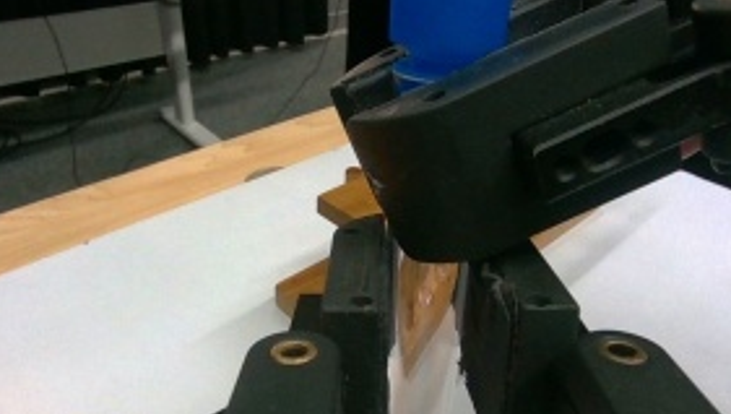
In this image, point (336,45) is behind point (453,29) by roughly 102.4 in.
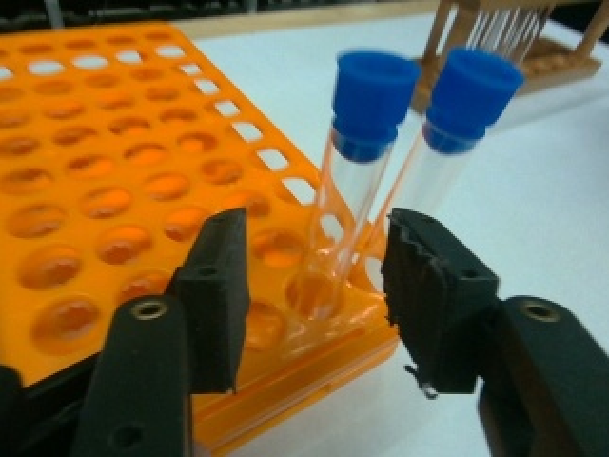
In this image, point (324,99) is behind point (408,204) by roughly 8.6 in.
